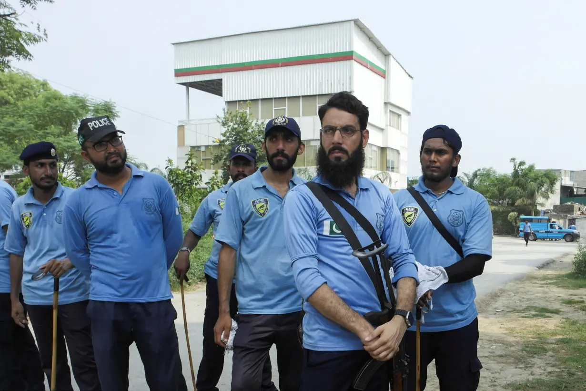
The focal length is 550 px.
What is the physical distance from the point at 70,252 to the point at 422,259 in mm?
2411

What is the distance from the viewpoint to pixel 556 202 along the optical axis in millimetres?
65000

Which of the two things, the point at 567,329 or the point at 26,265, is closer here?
the point at 26,265

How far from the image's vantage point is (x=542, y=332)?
831cm

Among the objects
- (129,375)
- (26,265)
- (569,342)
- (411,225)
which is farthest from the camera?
(569,342)

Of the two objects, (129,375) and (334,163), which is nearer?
(334,163)

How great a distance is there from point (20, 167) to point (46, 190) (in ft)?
91.6

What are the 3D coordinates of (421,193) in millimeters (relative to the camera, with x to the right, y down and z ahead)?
(931, -12, 3939)

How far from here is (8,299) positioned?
15.9ft

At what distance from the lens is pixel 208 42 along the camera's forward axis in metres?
37.4

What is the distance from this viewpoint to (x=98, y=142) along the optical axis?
379 cm

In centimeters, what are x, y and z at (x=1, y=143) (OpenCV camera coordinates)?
(-1458, -258, 2723)

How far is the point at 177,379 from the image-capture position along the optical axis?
379 centimetres

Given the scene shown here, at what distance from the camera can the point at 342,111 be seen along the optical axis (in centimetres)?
285

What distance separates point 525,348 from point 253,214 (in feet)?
16.7

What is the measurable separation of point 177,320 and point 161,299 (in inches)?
193

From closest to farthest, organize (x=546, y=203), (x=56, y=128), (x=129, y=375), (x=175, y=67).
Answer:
(x=129, y=375)
(x=56, y=128)
(x=175, y=67)
(x=546, y=203)

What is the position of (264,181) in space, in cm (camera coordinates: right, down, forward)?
(-21, -10, 401)

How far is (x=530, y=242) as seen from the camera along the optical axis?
121 feet

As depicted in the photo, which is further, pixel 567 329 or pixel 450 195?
pixel 567 329

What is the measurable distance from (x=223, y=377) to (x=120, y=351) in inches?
93.5

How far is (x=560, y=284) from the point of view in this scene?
1422 cm

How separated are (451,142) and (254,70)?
109ft
